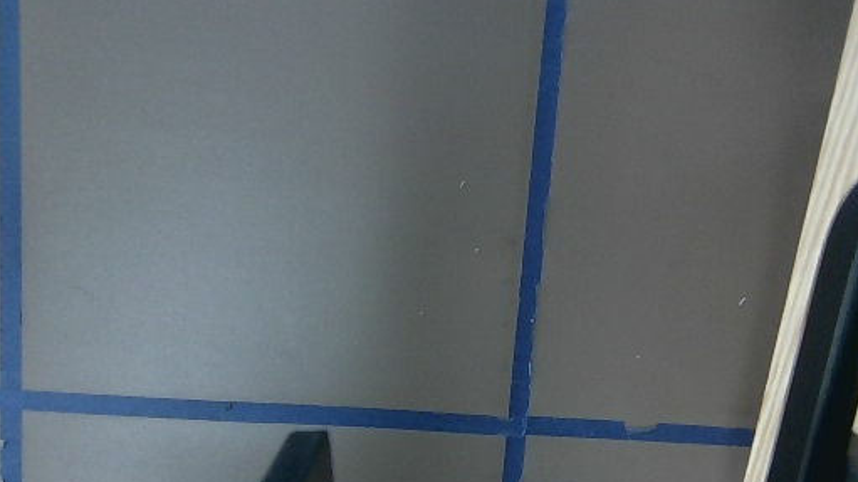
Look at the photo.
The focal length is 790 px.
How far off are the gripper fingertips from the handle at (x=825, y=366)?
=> 6 centimeters.
